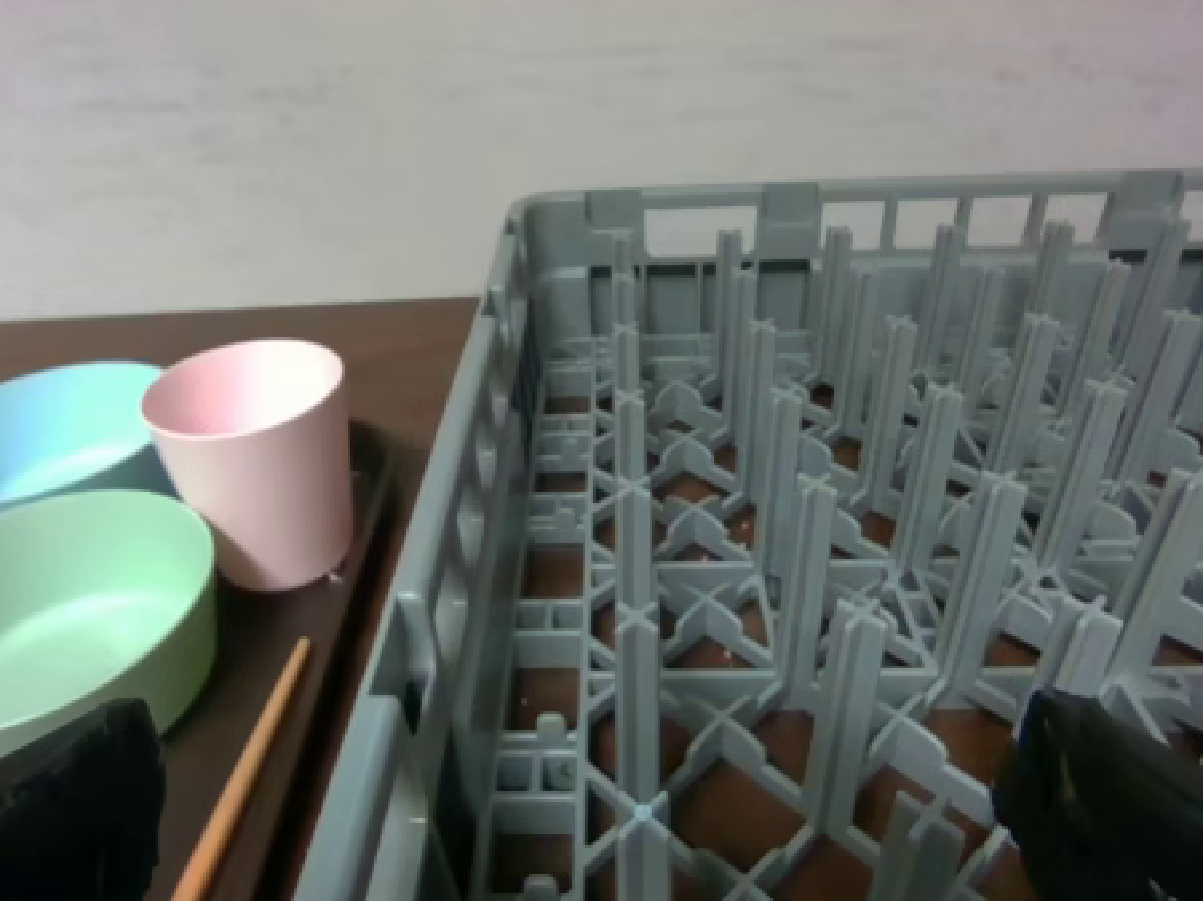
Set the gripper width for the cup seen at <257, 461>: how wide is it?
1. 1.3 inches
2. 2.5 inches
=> 2
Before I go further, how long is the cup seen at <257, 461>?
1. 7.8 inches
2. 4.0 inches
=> 2
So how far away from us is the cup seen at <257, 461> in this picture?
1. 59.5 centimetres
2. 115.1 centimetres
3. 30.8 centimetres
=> 3
